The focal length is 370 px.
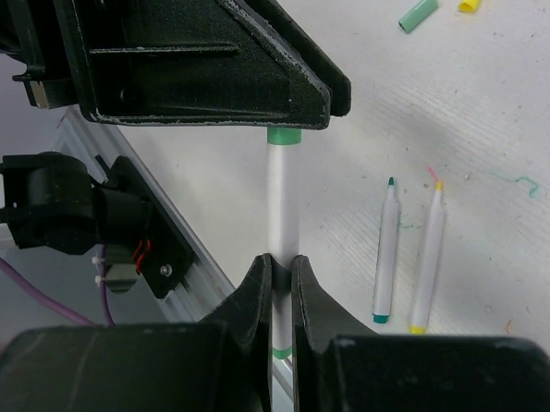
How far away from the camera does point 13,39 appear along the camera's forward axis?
14.6cm

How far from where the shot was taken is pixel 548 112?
231 mm

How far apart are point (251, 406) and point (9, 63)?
642 millimetres

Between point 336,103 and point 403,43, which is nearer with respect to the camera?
point 336,103

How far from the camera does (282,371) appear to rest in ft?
1.025

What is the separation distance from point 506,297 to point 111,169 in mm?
470

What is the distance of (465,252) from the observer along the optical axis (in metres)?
0.248

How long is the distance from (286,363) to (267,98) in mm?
260

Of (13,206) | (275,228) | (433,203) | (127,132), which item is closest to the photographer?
(275,228)

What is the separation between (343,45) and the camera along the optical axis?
12.88 inches

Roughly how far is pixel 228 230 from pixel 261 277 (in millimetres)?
263

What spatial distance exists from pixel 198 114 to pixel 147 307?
363 mm

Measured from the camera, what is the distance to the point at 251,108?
0.394 ft

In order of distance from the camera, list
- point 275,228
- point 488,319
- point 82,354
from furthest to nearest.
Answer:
point 488,319 > point 275,228 > point 82,354

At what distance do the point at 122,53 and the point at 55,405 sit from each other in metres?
0.115

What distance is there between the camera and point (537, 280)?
0.730ft

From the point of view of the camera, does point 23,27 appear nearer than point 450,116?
Yes

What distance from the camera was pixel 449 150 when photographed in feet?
0.864

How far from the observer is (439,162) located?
266 mm

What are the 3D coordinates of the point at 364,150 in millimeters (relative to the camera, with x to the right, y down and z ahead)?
(75, -47, 302)

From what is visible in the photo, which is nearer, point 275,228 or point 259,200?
point 275,228

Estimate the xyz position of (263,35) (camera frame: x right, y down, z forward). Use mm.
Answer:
(-3, -51, 109)

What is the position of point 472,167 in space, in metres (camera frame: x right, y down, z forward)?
(0.141, -0.027, 0.253)
